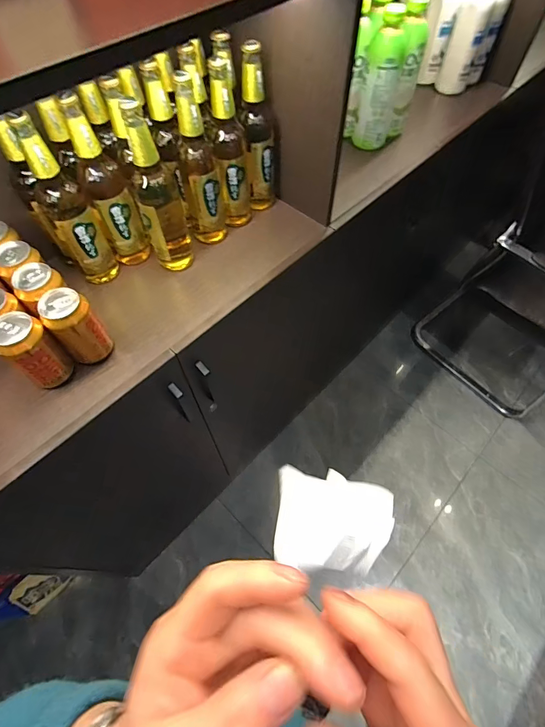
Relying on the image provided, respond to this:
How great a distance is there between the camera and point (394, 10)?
26.98 inches

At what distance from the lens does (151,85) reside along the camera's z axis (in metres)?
0.548

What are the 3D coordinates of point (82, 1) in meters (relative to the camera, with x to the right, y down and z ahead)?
(-0.223, -0.426, 0.431)

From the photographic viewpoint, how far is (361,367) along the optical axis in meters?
1.664

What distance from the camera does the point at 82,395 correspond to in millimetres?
565

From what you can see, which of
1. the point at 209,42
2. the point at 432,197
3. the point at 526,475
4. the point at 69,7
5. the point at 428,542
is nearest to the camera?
the point at 69,7

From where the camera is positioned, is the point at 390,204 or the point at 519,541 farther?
the point at 519,541

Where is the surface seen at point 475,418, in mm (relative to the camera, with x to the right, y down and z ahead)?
(828, 225, 1495)

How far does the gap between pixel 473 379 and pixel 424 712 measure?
169.7cm

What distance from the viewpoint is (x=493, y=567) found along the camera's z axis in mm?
1241

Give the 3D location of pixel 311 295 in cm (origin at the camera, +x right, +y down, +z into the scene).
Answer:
(13.5, -23.2, 125.7)

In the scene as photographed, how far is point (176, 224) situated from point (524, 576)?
1516mm

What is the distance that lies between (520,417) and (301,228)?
4.096ft

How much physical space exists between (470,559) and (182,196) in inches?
55.36

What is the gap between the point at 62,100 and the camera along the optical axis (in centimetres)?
47.6

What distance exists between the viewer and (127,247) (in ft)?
2.169

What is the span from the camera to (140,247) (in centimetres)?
67.4

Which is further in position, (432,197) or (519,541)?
(519,541)

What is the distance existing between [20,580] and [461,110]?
179.9 cm

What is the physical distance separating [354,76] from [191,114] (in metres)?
0.472

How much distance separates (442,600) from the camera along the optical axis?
117.2cm

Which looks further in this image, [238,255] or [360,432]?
[360,432]

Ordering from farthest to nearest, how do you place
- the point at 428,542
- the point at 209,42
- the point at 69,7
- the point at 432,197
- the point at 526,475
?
1. the point at 526,475
2. the point at 428,542
3. the point at 432,197
4. the point at 209,42
5. the point at 69,7
